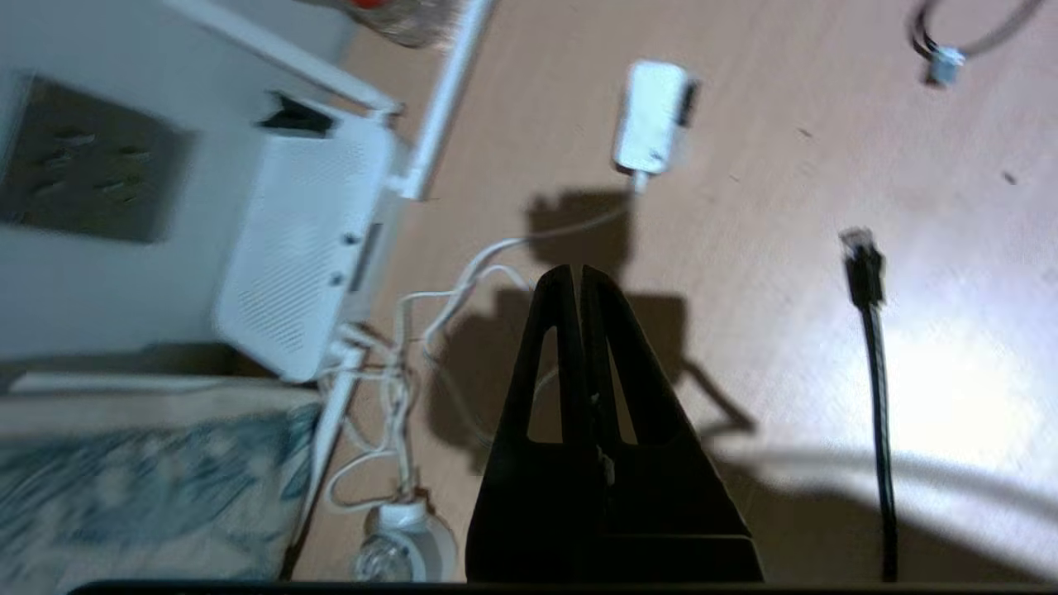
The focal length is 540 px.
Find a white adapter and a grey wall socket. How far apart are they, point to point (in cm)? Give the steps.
White adapter: pixel (652, 120), depth ≈ 30.2 cm
Grey wall socket: pixel (87, 170), depth ≈ 32.3 cm
Gap across the image ≈ 33.6 cm
Depth gap = 32.3 - 30.2 = 2.1 cm
Straight-line distance = √(gap across the image² + depth gap²) = √(33.6² + 2.1²) = 33.7 cm
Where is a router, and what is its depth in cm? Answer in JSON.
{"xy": [301, 256], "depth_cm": 41.6}
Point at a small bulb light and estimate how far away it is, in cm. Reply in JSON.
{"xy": [401, 545], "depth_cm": 36.6}
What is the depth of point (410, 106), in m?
0.418
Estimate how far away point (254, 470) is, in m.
0.394
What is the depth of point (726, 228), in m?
0.331
